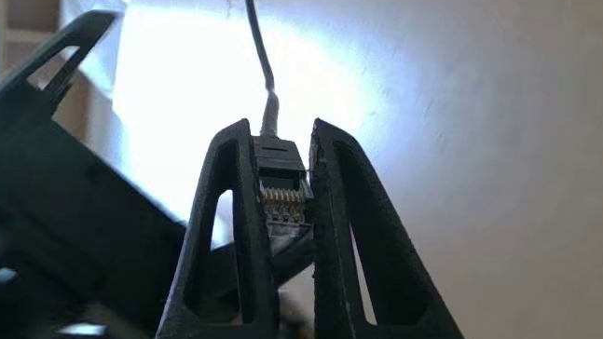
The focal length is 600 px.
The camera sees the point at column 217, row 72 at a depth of 73 centimeters.
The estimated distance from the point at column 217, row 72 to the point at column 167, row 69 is 17 centimeters.
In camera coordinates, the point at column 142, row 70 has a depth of 96 centimeters.
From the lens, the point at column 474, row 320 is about 42 centimeters away.
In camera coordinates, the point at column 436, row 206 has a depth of 45 centimeters.
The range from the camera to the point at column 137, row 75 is 98 centimeters.
